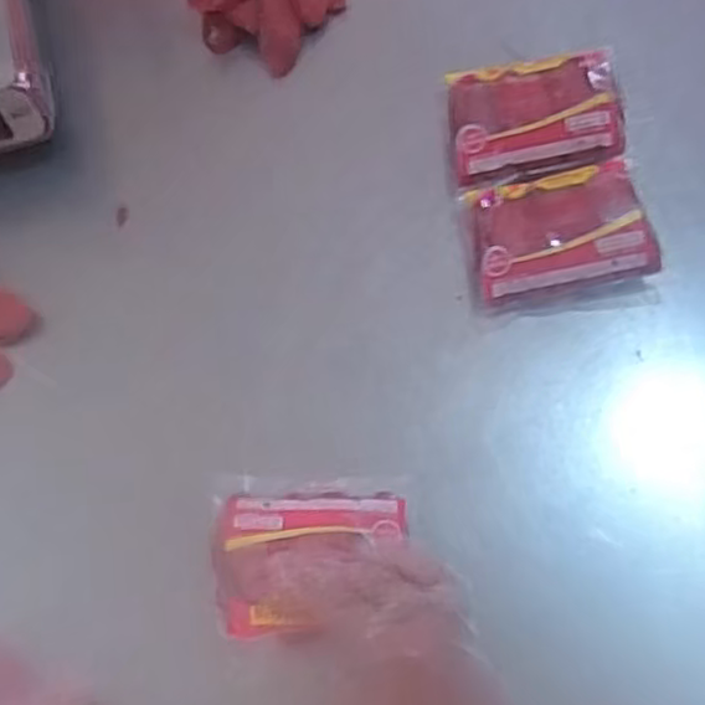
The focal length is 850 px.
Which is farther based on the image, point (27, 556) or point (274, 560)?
point (27, 556)

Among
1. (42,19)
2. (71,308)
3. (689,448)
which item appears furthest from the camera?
(42,19)

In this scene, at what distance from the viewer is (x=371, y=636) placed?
51.2 cm

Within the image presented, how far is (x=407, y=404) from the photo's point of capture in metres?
0.657

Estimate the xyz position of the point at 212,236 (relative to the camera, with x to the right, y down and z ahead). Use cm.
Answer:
(-11.6, -9.6, 71.8)

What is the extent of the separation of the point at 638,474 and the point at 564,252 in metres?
0.172

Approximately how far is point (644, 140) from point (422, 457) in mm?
317

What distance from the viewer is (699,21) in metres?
0.709

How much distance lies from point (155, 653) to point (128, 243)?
0.330 meters

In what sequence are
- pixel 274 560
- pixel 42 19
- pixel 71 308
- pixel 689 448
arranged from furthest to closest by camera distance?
1. pixel 42 19
2. pixel 71 308
3. pixel 689 448
4. pixel 274 560

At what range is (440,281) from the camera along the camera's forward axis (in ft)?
2.205

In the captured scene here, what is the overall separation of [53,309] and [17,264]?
4.6cm

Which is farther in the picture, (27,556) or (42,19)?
(42,19)

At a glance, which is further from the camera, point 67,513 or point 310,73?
point 310,73

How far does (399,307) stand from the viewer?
68.0cm

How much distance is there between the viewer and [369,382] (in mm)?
673

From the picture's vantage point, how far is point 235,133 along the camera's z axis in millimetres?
740

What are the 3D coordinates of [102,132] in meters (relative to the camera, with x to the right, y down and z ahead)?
(-0.211, -0.186, 0.735)

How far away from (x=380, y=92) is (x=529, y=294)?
22.6cm

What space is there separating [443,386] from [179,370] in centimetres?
21.5

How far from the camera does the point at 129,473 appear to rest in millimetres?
674

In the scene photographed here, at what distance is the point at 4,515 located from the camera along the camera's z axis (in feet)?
2.129

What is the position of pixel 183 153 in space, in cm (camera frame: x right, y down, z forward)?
(-14.4, -16.9, 73.7)
